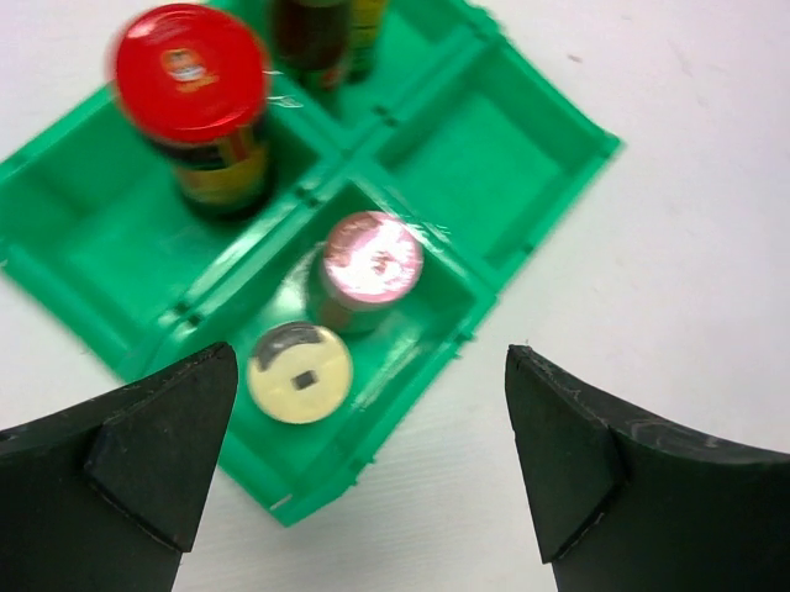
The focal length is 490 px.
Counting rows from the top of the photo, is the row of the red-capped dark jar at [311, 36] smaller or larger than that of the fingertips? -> Smaller.
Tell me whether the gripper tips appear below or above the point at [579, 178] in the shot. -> Below.
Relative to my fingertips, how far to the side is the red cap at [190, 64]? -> 80 mm to the left.
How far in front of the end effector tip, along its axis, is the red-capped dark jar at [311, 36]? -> 181 mm.
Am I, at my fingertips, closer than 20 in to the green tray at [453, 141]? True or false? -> True.
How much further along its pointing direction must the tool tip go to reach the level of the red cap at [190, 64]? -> 128 mm.
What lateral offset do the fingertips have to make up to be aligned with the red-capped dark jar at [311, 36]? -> 34 mm to the left.
